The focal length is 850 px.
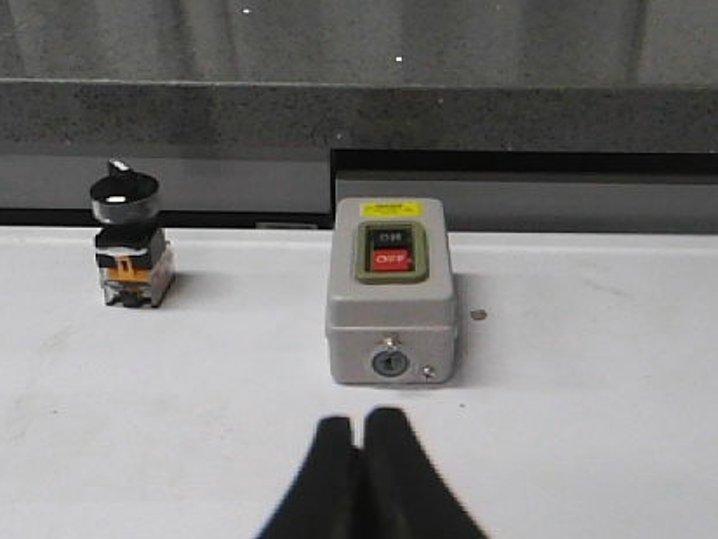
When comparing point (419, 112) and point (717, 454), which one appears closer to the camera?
point (717, 454)

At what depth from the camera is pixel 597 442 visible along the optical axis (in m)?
0.364

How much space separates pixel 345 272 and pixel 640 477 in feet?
0.493

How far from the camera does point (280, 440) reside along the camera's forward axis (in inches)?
14.46

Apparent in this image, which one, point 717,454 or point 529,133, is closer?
point 717,454

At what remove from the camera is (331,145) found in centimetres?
49.2

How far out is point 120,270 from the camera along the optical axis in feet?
1.451

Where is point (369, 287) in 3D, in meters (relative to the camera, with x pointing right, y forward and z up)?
(0.005, 0.378, -0.008)

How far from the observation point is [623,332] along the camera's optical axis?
0.431 metres

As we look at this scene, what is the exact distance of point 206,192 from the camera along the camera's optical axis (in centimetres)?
52.8

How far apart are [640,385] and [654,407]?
1.6 cm

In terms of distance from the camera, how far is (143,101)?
1.589 ft

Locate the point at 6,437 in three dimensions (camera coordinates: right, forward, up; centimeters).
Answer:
(-15.1, 37.0, -7.2)

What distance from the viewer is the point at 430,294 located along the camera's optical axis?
1.222ft

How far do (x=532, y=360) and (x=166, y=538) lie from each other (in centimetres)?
18.8

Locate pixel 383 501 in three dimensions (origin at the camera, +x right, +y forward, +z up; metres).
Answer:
(0.002, 0.089, -0.024)

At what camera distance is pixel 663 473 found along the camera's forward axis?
34.8cm

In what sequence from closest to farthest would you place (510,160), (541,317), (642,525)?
1. (642,525)
2. (541,317)
3. (510,160)

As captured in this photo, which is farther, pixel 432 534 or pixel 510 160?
pixel 510 160

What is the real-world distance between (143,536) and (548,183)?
311 mm

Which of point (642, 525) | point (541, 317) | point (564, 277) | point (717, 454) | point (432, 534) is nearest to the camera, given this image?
point (432, 534)

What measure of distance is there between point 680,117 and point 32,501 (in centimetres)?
37.3
